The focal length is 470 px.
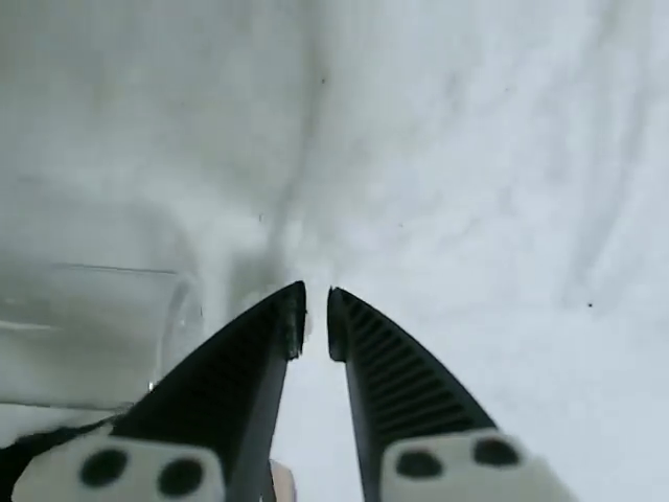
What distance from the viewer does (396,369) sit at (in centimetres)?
10.3

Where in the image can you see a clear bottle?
[95,335]

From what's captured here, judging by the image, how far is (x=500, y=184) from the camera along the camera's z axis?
5.06 inches

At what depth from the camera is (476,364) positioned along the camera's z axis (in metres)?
0.159

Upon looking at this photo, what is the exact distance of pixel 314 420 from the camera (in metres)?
0.179

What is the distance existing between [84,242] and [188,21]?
0.076 metres

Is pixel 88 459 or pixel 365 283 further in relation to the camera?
pixel 365 283

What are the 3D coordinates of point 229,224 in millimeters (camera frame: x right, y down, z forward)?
(-34, -8, 141)

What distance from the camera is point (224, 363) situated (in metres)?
0.103

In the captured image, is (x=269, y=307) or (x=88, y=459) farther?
(x=269, y=307)

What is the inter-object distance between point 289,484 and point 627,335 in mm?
142

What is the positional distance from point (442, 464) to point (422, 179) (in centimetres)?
7.7

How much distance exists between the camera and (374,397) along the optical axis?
96 mm

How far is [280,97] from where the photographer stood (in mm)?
122

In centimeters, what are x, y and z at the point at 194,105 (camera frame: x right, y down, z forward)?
(-3.9, -3.8, 12.4)

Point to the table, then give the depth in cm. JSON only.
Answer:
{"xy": [470, 157], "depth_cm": 12.6}

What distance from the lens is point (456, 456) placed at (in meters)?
0.076
